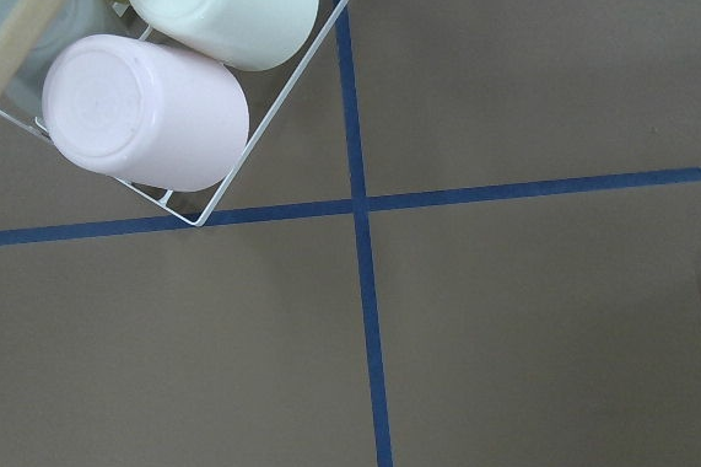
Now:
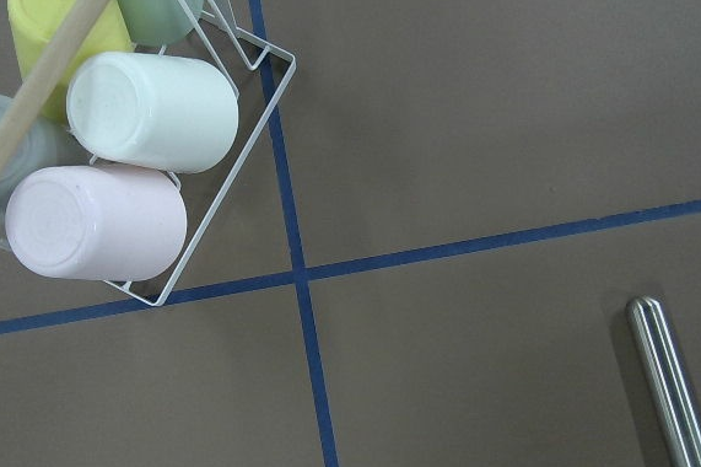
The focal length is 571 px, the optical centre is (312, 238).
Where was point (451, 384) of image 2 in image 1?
[519, 338]
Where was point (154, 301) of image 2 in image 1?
[194, 220]
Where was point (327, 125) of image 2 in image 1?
[403, 35]
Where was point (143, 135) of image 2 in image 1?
[216, 5]
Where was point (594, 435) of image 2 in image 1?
[672, 405]
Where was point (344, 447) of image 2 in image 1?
[395, 397]
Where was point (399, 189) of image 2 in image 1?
[480, 116]
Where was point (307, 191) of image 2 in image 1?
[375, 109]
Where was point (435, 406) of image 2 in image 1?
[499, 360]
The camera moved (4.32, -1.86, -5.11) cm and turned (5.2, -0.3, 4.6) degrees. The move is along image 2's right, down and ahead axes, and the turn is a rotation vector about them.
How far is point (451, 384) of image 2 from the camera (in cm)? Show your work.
Match in image 1: (519, 338)
Lens distortion: small
With the camera's turn undone = (519, 338) rotated by (-5.2, 0.3, -4.6) degrees = (536, 375)
Disparity in x = 536 - 451 = 85 px
Pixels from centre = 536 - 312 = 224 px
Depth = (focal length * move right - pixels from centre * move ahead) / disparity = (571 * 4.32 - 224 * (-5.11)) / 85 = (2466.72 - (-1144.64)) / 85 = 3611.36 / 85 = 42.5 cm
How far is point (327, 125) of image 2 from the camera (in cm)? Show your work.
Match in image 1: (403, 35)
Lens distortion: small
With the camera's turn undone = (403, 35) rotated by (-5.2, 0.3, -4.6) degrees = (389, 85)
Disparity in x = 389 - 327 = 62 px
Pixels from centre = 389 - 312 = 77 px
Depth = (focal length * move right - pixels from centre * move ahead) / disparity = (571 * 4.32 - 77 * (-5.11)) / 62 = (2466.72 - (-393.47)) / 62 = 2860.19 / 62 = 46.1 cm
